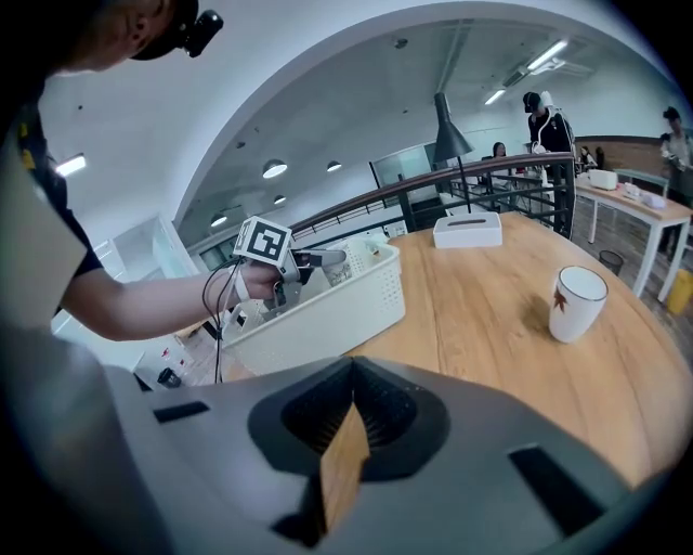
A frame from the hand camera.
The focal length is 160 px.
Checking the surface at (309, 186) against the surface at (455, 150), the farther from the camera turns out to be the surface at (309, 186).
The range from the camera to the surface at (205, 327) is 1141 mm.
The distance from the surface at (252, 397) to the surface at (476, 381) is 255 mm.
